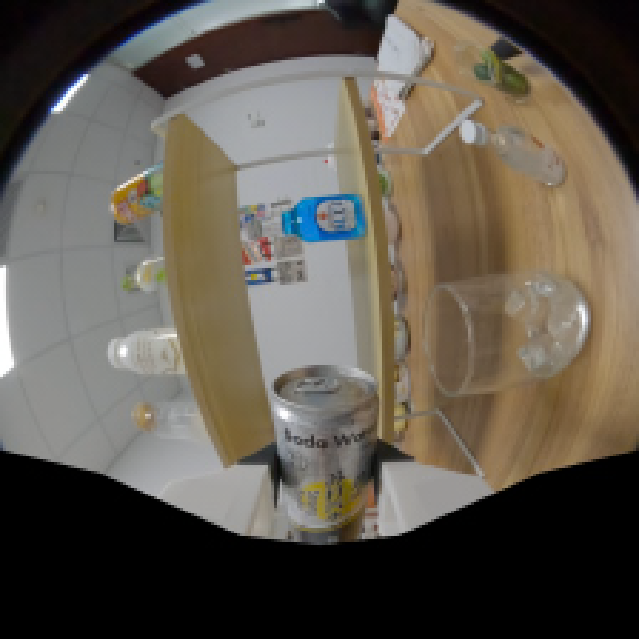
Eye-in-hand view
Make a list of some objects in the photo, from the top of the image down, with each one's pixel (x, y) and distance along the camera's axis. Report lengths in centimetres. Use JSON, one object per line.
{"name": "blue bottle", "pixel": [338, 215], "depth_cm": 18.1}
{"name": "wooden shelf", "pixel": [201, 218], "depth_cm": 22.5}
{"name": "white bottle", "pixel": [149, 275], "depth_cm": 19.9}
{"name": "clear glass with ice", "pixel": [489, 332], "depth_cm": 9.3}
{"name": "white bottle", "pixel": [141, 352], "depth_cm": 21.3}
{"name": "white bottle", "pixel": [169, 420], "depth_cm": 23.7}

